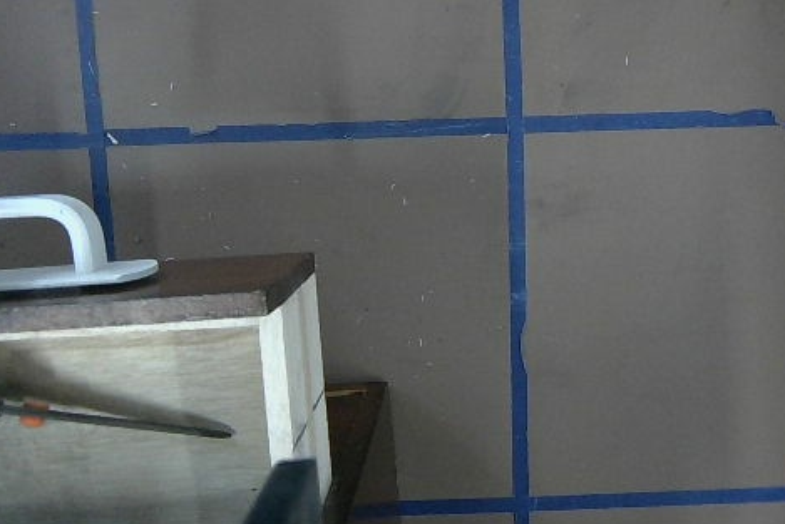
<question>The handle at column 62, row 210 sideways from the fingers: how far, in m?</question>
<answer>left by 0.202 meters</answer>
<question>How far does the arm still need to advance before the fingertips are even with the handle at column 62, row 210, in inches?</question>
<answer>7.2 inches</answer>
